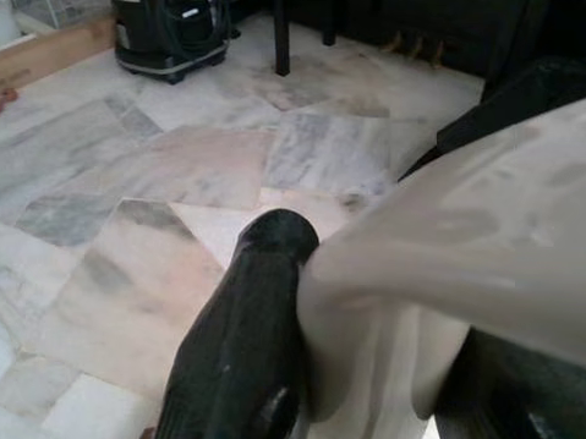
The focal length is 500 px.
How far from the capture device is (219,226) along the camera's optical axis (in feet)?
3.583

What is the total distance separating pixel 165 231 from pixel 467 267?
3.421ft

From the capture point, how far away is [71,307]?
93.9 centimetres

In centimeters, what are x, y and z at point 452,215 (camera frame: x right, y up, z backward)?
(2.9, 0.1, -9.0)

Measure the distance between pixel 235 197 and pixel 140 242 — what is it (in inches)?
9.60

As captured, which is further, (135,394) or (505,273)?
(135,394)

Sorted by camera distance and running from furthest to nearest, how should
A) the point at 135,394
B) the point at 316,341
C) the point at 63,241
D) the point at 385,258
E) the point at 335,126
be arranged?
the point at 335,126 > the point at 63,241 > the point at 135,394 > the point at 385,258 > the point at 316,341

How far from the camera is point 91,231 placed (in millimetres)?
1081

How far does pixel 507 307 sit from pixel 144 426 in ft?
2.686

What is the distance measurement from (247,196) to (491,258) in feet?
3.580

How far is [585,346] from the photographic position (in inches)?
3.17

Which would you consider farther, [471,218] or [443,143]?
[443,143]

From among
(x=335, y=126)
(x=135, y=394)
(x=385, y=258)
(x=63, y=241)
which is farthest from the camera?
(x=335, y=126)

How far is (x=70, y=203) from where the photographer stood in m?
1.146

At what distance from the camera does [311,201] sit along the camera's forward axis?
45.30 inches

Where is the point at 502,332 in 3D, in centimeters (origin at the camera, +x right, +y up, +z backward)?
(3.7, -2.0, -8.7)

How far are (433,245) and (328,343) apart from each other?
30 millimetres

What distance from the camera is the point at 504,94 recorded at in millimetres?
1057

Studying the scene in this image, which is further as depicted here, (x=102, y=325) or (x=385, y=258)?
(x=102, y=325)

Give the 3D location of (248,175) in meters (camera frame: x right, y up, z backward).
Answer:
(-0.110, 0.111, -1.215)

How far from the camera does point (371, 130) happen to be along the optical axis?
135.2 cm

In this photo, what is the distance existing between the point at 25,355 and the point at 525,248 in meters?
0.975

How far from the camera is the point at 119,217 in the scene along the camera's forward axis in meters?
1.115
